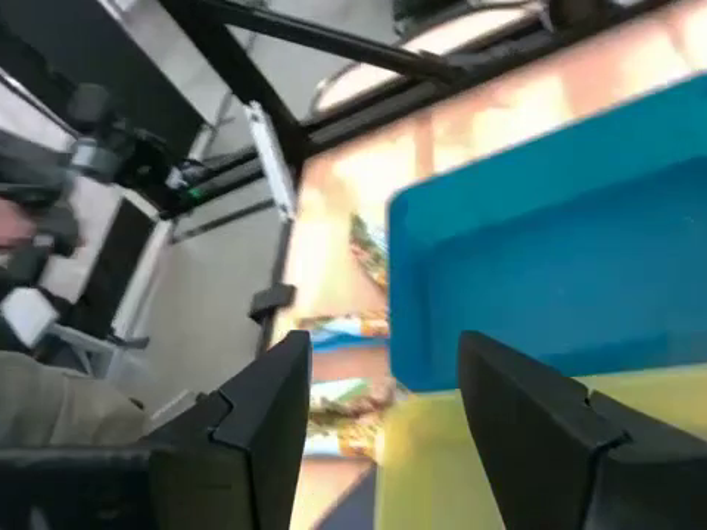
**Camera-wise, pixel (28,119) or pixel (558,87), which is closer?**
Pixel (558,87)

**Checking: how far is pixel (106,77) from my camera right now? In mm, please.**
2520 millimeters

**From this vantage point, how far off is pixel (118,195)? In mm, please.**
2466 millimeters

